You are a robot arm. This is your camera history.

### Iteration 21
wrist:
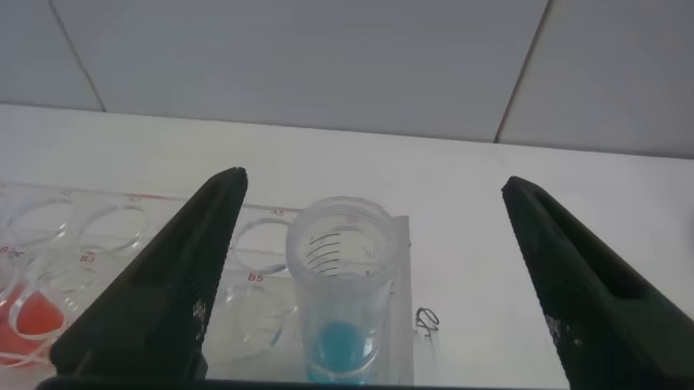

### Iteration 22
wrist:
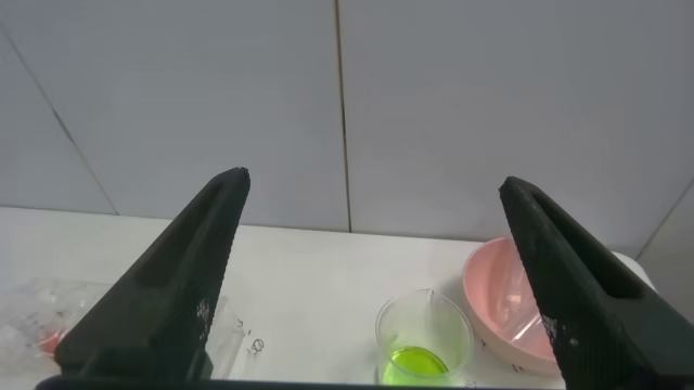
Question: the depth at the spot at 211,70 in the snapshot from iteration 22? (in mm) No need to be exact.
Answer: Approximately 404 mm.

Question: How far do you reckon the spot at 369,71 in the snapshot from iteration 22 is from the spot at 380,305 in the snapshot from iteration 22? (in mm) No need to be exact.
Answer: It's about 274 mm.

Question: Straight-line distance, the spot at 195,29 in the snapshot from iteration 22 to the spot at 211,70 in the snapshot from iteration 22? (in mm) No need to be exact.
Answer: That's roughly 45 mm.

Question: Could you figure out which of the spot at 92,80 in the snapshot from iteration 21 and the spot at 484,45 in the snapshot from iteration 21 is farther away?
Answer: The spot at 92,80 in the snapshot from iteration 21, it's more distant.

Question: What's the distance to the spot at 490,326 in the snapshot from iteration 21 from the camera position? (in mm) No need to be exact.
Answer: Roughly 204 mm from the viewpoint.

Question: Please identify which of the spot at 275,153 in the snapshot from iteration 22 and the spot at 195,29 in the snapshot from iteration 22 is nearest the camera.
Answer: The spot at 195,29 in the snapshot from iteration 22 sits closer.

